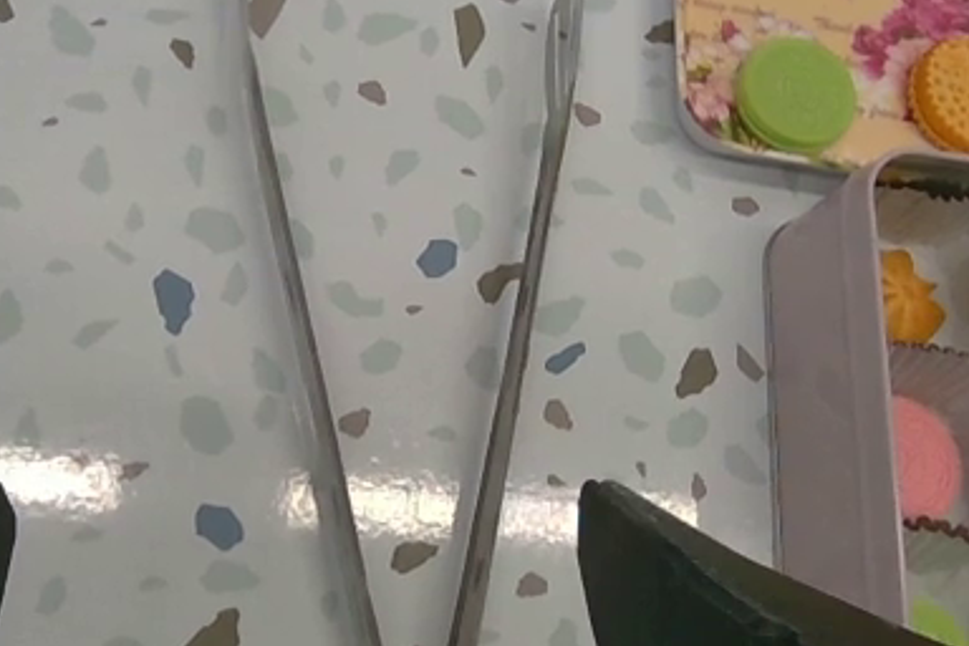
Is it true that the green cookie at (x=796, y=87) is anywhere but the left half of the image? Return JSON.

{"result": "yes"}

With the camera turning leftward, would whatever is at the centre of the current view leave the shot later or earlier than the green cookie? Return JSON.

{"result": "later"}

